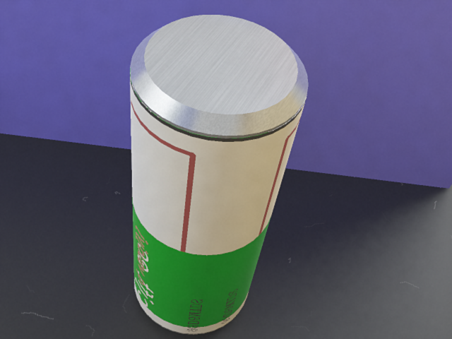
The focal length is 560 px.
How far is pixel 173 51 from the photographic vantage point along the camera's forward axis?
0.541 feet

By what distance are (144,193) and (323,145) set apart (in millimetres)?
144

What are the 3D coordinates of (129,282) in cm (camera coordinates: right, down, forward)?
(-4.5, 5.3, 26.4)

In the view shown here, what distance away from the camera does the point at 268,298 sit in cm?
26.6

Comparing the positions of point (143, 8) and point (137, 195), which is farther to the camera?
point (143, 8)

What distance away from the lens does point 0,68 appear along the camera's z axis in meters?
0.278

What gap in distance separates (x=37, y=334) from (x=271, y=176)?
0.135 metres

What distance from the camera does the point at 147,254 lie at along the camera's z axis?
21.1 cm

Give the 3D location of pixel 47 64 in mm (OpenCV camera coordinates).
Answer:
(-86, -51, 274)

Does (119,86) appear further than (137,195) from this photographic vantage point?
Yes

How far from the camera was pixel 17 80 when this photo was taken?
28.3 cm

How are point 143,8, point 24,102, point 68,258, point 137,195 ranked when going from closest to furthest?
point 137,195, point 143,8, point 68,258, point 24,102

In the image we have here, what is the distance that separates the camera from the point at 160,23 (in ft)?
0.826

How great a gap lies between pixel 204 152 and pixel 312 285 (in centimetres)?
14.0

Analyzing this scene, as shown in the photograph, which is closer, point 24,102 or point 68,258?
point 68,258

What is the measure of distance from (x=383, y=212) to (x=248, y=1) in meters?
0.139

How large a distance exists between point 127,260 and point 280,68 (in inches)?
5.63

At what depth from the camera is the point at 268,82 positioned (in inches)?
6.32

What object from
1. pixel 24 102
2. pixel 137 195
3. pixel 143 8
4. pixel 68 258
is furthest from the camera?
pixel 24 102

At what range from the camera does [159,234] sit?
0.639ft

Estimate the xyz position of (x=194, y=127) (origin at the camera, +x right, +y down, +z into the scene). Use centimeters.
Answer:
(-0.8, -1.1, 15.1)

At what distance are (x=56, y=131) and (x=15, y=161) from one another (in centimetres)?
2.7

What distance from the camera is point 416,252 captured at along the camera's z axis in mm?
293
